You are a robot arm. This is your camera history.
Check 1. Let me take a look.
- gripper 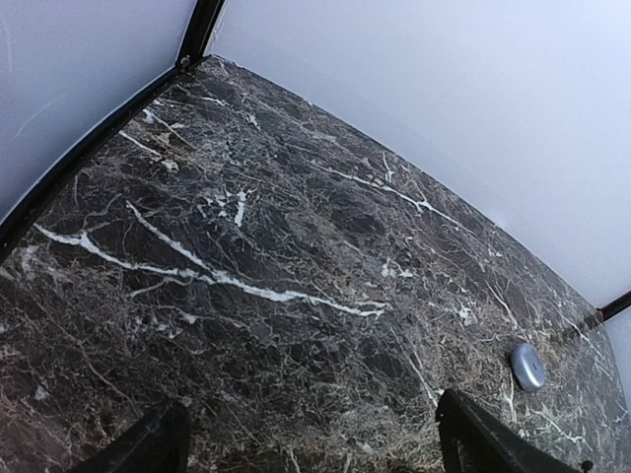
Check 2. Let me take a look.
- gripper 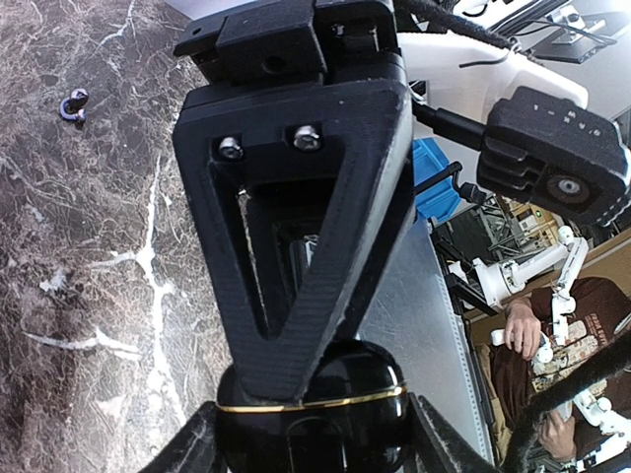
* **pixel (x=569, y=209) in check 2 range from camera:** 9.1 cm
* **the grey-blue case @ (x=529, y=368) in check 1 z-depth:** 31.2 cm
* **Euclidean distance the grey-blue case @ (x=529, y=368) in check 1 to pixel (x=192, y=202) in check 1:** 39.4 cm
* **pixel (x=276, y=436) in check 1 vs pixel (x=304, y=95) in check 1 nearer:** pixel (x=276, y=436) in check 1
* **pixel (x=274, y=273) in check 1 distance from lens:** 25.7 cm
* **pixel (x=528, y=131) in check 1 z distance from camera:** 44.3 cm
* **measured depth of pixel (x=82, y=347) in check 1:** 15.7 cm
